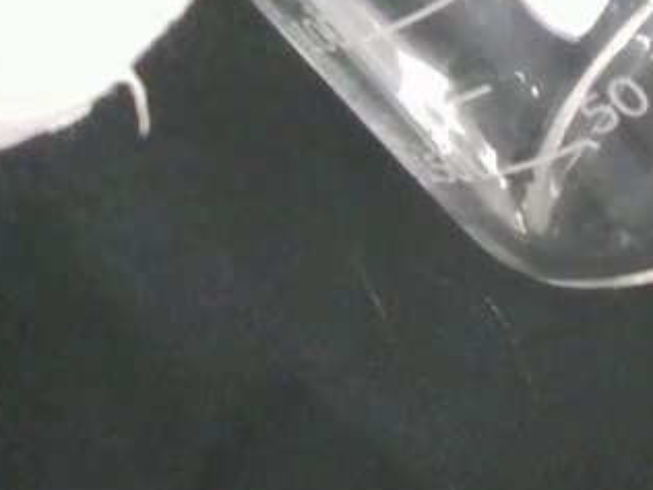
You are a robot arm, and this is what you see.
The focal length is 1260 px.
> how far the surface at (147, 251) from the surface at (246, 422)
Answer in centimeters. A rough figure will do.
about 4 cm
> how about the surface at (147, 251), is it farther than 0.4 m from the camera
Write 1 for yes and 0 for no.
0
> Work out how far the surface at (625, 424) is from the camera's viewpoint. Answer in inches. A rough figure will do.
about 13 in
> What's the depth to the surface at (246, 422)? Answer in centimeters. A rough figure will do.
about 27 cm
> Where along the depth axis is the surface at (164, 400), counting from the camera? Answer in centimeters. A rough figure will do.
about 26 cm
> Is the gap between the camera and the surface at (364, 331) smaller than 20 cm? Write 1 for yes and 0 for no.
0
